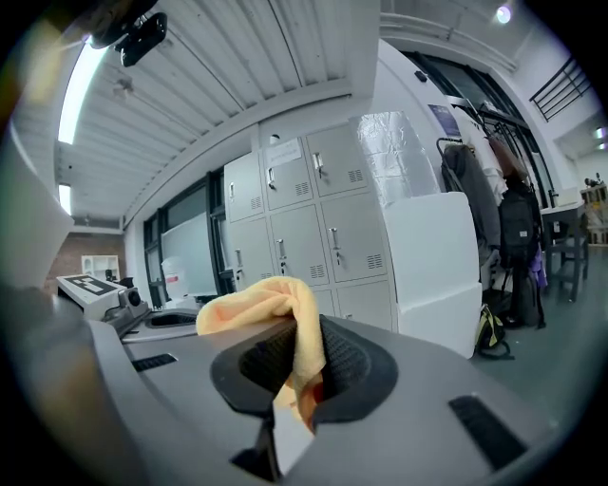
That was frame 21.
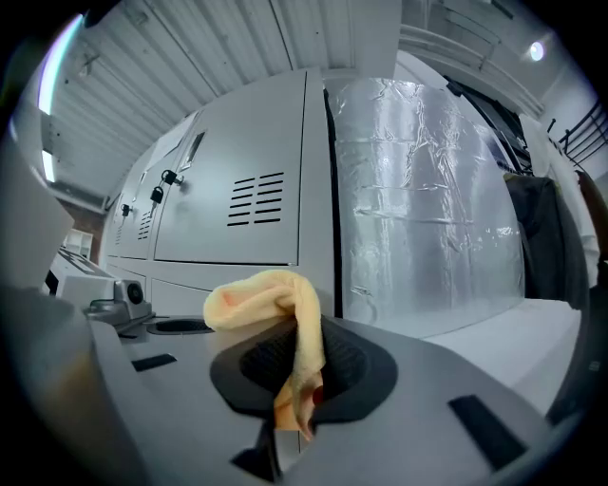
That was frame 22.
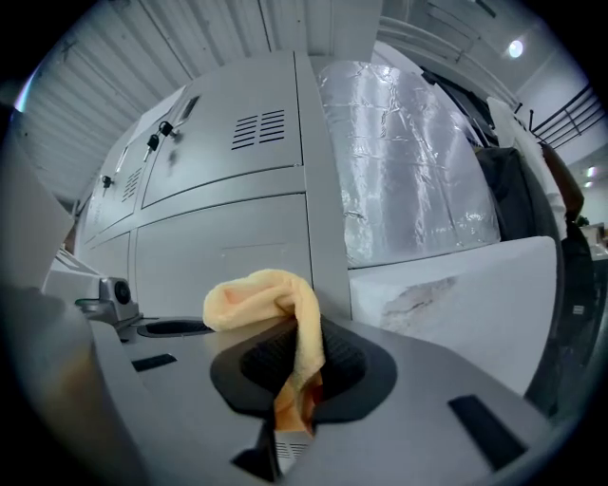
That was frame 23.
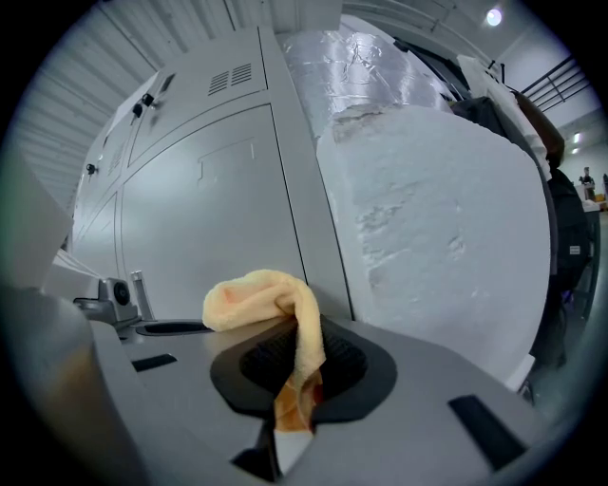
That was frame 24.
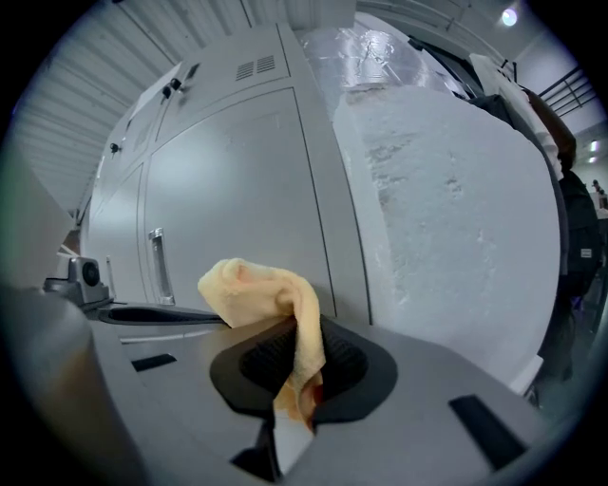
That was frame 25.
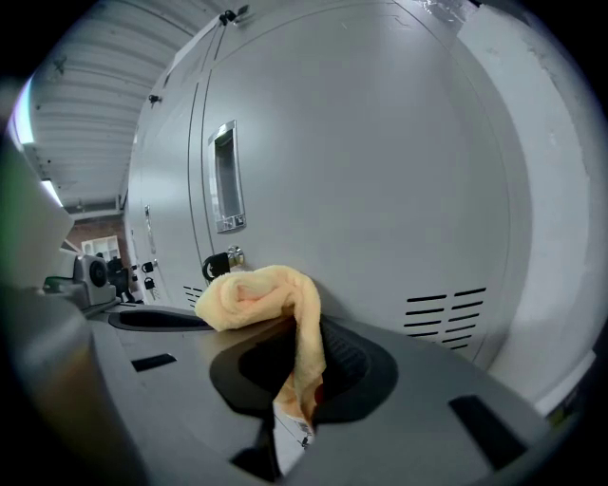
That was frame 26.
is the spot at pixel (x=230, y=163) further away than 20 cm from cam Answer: No
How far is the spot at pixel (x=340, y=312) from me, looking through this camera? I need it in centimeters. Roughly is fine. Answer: 10 cm
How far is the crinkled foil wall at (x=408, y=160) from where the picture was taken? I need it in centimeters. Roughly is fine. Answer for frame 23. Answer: 21 cm
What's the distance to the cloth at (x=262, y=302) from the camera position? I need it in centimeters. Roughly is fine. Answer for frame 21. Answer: 11 cm
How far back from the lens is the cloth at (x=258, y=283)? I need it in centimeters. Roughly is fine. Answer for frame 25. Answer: 10 cm
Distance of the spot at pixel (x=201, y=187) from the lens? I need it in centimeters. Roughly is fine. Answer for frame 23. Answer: 14 cm
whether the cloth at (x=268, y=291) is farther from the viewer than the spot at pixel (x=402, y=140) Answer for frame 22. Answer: No
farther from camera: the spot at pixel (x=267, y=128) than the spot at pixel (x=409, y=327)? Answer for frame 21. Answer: Yes
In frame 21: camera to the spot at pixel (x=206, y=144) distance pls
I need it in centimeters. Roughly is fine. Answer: 150 cm
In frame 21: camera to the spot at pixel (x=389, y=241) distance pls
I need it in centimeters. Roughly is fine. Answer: 65 cm
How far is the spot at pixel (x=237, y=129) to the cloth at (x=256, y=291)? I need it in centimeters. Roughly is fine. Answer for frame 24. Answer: 16 cm
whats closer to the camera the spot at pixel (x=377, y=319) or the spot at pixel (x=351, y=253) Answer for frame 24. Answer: The spot at pixel (x=377, y=319)
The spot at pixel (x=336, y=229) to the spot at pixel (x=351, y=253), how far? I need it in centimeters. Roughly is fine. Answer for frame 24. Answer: 3 cm
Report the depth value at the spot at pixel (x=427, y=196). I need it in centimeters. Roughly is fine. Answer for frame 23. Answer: 20 cm
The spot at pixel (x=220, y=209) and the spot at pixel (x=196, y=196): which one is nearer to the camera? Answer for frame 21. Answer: The spot at pixel (x=220, y=209)
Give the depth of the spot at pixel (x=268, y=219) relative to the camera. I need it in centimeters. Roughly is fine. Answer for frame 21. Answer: 81 cm
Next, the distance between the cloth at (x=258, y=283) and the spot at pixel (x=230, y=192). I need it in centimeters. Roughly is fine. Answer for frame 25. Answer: 10 cm
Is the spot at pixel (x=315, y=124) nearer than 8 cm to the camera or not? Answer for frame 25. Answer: No
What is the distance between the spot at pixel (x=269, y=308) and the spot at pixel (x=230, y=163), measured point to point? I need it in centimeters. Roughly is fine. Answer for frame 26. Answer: 13 cm
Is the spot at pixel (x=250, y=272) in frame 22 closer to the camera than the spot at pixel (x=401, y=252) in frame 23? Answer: Yes
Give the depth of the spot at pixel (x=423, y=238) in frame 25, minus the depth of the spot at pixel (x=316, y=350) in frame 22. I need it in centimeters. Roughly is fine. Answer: -2 cm
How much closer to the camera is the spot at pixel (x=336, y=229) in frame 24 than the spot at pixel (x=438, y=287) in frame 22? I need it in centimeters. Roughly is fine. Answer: 5 cm
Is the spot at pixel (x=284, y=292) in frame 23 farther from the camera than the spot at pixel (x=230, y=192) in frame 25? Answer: No
